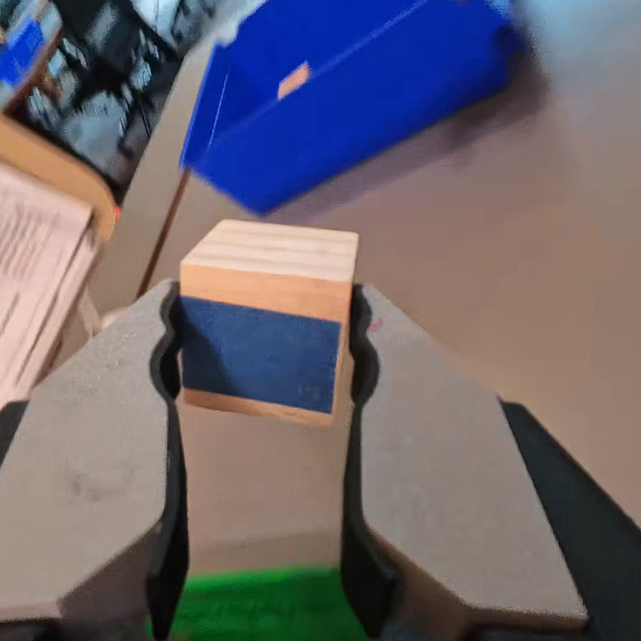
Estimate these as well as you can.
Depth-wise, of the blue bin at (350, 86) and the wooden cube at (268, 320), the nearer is the wooden cube.
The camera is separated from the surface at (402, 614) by 7.0 centimetres.
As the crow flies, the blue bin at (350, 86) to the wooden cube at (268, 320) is 36.9 centimetres.
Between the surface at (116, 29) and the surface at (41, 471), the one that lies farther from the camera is the surface at (116, 29).
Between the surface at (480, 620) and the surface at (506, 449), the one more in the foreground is the surface at (480, 620).
